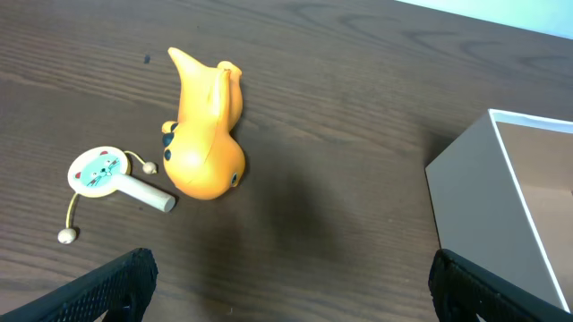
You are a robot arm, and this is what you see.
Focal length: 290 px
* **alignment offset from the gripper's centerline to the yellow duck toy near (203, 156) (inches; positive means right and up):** -2.6, -0.9
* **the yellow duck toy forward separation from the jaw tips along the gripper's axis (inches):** 5.2
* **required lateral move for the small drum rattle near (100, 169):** left
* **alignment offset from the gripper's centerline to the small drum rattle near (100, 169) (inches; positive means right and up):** -6.7, -2.0
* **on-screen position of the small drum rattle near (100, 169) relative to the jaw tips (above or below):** above
